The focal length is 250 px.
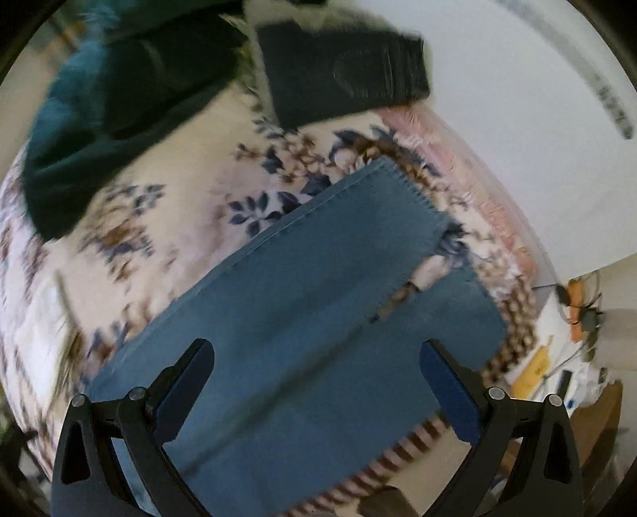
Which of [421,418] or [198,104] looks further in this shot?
[198,104]

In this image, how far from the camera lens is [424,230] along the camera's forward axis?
46.0 centimetres

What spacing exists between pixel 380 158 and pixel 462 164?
0.805ft

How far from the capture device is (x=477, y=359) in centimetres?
39.6

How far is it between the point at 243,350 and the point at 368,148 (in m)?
0.494

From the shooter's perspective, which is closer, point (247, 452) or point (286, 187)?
point (247, 452)

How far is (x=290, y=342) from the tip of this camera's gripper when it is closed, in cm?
28.8

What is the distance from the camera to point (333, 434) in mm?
362

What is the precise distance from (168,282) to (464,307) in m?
0.590

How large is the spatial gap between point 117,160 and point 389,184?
2.310 feet

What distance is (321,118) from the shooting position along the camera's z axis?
0.512 m

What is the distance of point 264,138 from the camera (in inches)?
19.85

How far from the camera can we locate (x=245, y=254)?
1.429 ft

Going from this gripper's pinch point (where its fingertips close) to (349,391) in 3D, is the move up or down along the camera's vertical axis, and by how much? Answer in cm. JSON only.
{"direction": "down", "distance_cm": 17.8}

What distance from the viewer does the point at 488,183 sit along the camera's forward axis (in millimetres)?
510

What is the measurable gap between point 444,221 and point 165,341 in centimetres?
61.2

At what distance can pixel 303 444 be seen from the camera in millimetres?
355

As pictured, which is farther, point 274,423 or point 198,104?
point 198,104

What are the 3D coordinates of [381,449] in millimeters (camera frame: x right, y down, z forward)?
(124, 346, 358)

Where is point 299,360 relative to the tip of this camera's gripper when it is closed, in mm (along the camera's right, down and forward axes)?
(-28, 121, 263)

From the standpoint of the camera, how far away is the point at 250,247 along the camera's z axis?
0.440m

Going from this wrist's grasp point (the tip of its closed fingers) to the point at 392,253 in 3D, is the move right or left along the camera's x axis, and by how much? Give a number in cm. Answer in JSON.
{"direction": "right", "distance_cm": 14.2}

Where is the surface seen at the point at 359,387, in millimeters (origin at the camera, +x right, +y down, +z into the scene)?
(75, 208, 383)

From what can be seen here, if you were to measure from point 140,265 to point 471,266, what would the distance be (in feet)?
2.329

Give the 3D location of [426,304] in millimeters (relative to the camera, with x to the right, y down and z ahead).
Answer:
(206, 70, 422)
